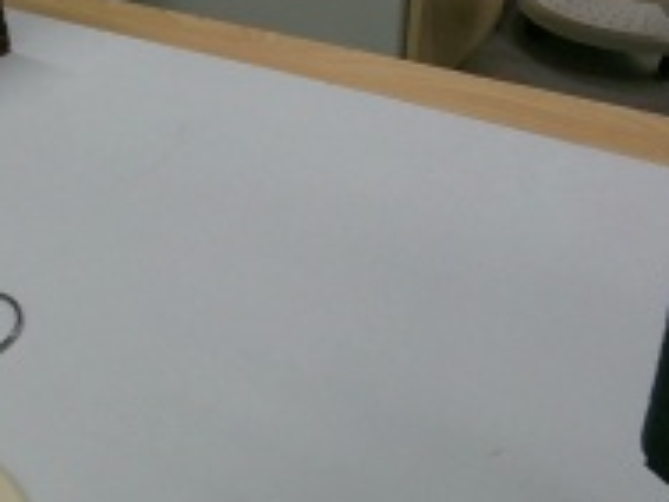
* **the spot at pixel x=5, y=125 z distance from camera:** 45 centimetres
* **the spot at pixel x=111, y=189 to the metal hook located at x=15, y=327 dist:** 11 centimetres
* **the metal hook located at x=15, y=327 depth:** 31 centimetres
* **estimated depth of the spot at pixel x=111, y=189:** 40 centimetres
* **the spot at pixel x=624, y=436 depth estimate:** 29 centimetres
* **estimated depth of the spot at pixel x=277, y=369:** 30 centimetres
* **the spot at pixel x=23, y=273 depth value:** 34 centimetres
